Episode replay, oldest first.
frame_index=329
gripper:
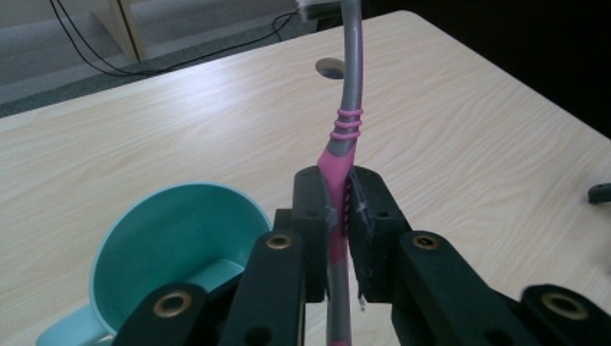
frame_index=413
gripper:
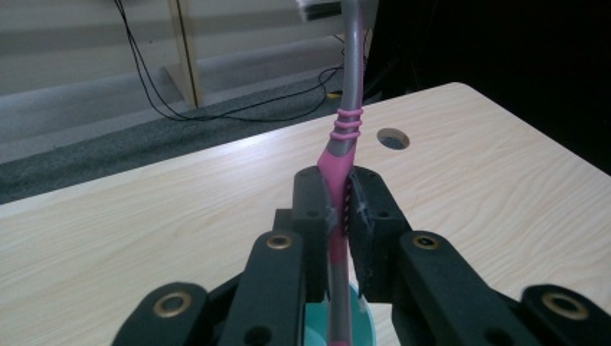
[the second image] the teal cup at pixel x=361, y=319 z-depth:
19.4 cm.
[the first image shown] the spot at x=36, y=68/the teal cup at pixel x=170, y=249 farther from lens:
The spot at x=36, y=68.
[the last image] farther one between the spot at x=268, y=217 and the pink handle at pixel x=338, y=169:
The spot at x=268, y=217.
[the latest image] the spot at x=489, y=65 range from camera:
112.7 cm.
